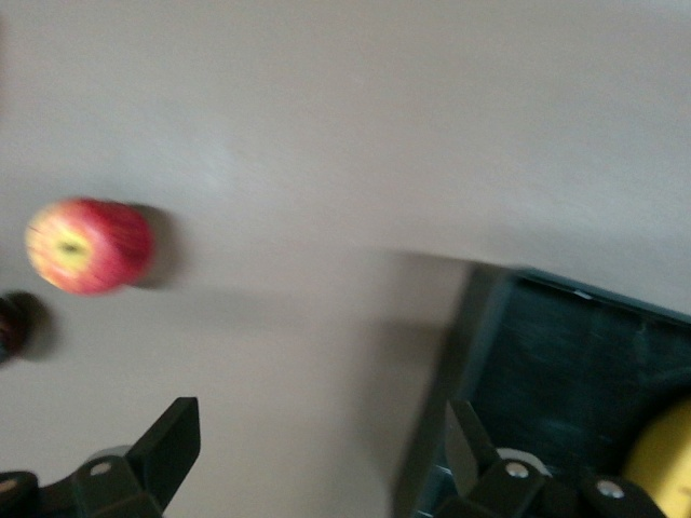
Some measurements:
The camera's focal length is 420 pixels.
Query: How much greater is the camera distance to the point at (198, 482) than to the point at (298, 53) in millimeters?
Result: Roughly 53 mm.
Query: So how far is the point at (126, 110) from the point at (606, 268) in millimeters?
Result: Roughly 390 mm.
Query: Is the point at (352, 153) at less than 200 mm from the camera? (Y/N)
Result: N.
